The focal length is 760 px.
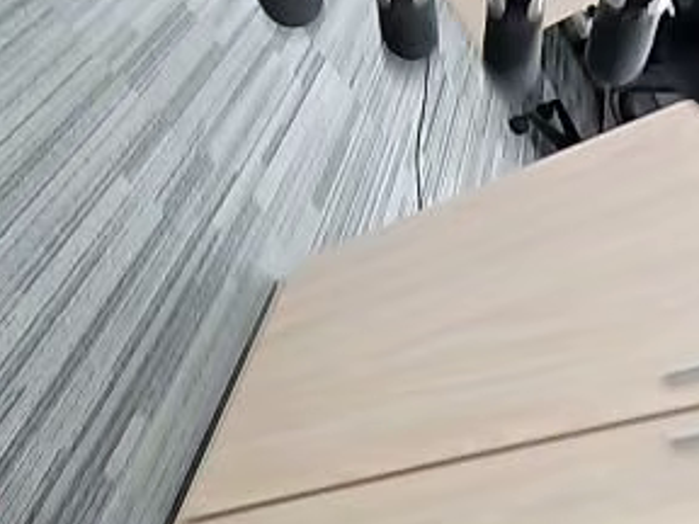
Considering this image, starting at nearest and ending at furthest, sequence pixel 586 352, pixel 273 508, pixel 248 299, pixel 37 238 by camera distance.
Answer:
1. pixel 586 352
2. pixel 273 508
3. pixel 37 238
4. pixel 248 299

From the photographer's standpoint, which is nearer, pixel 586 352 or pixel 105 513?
pixel 586 352

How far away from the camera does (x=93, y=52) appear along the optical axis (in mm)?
1039

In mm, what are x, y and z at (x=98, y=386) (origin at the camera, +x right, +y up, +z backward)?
(-270, -136, -889)

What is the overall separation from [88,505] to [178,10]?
72.5 centimetres

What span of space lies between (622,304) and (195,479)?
1.647 feet

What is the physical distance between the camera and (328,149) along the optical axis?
1402mm

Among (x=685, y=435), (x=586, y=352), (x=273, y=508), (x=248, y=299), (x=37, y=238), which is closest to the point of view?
(x=685, y=435)

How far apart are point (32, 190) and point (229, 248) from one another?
0.28 metres

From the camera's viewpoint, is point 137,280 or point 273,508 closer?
point 273,508

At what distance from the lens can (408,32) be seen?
18.9cm

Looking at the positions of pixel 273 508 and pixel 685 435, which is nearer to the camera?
pixel 685 435

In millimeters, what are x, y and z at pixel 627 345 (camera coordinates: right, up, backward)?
(224, -68, -591)

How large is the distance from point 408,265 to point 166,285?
33.3 cm

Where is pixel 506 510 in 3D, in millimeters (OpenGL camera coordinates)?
(118, -187, -569)

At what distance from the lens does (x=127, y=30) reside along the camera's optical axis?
1.10m

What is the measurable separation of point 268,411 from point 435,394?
0.740 ft

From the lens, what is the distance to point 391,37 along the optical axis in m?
0.19

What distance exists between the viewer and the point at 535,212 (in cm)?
77.8

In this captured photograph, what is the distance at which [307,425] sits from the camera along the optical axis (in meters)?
0.79

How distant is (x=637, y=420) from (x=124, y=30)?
87.4 centimetres

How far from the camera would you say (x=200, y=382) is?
3.285 feet

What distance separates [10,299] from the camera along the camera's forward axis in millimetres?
844
